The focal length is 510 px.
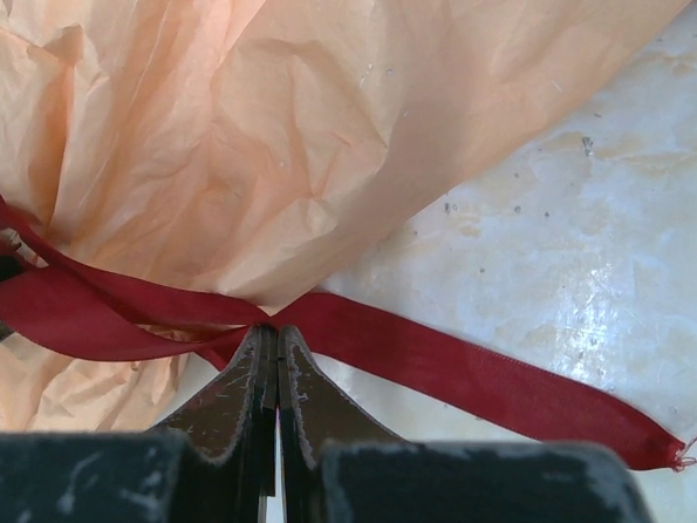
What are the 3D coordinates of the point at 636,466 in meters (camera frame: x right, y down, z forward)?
(0.099, 0.071, 0.187)

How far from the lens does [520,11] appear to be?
0.136 metres

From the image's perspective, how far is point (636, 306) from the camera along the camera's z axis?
0.188 m

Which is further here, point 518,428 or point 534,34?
point 518,428

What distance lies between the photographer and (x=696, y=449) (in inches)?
7.32

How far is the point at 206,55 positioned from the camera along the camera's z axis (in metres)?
0.166

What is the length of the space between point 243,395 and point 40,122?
0.126 meters

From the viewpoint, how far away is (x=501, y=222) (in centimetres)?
19.7

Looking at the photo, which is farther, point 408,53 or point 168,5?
point 168,5

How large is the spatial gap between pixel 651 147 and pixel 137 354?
186 mm

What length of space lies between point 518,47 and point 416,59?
0.032 metres

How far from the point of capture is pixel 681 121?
18.5 centimetres

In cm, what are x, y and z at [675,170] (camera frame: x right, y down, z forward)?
(11.1, -3.1, 18.5)

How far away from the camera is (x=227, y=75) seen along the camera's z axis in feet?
0.457

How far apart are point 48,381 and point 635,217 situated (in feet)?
0.740

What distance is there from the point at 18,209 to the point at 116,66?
64mm

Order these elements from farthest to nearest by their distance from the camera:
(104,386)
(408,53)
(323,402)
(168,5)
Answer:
(104,386), (168,5), (408,53), (323,402)

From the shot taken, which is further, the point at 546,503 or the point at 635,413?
the point at 635,413

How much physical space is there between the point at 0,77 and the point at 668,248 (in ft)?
0.752

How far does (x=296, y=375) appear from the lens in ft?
0.330

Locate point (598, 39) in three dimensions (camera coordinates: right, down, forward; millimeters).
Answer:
(68, -61, 147)

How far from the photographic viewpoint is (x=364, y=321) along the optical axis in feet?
0.672

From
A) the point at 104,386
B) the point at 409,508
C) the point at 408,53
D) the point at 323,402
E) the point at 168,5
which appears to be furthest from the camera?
the point at 104,386
